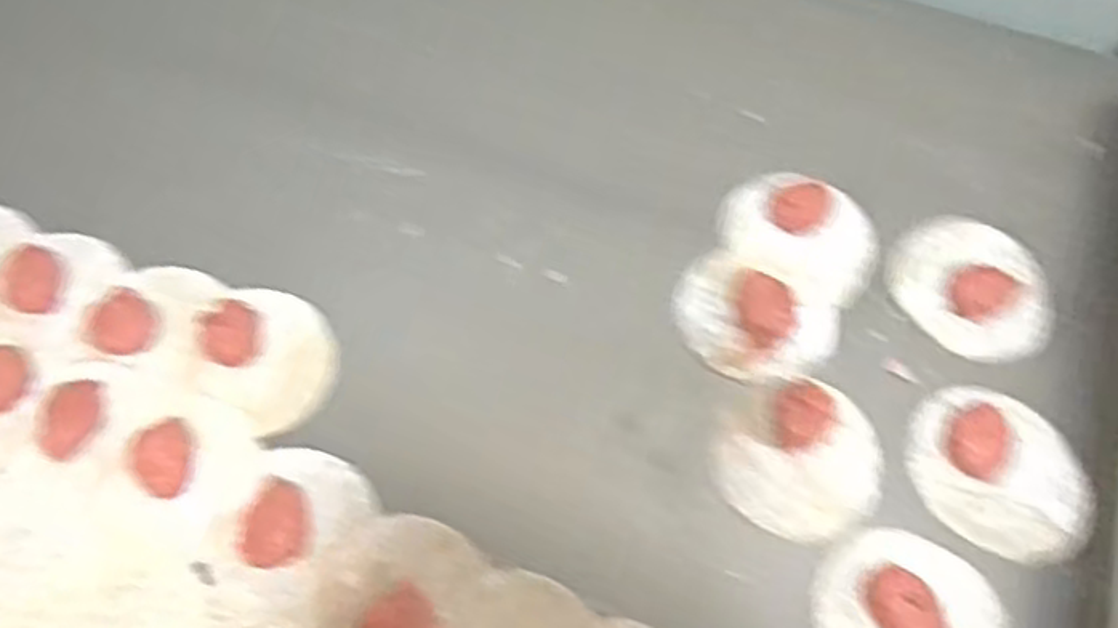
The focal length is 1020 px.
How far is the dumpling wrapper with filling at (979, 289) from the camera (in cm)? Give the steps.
Edge pixels: (887, 289), (1049, 289)
Actual size: about 9.4 cm
Size in the image = 1049 - 887 = 162 px
Distance from the camera = focal length * actual size / size in the image = 1020 * 9.4 / 162 = 59.2 cm
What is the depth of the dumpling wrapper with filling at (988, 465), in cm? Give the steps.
Edge pixels: (909, 475), (1087, 476)
Actual size: about 9.2 cm
Size in the image = sqrt((1087 - 909)^2 + (476 - 475)^2) = 178 px
Distance from the camera = focal length * actual size / size in the image = 1020 * 9.2 / 178 = 52.7 cm
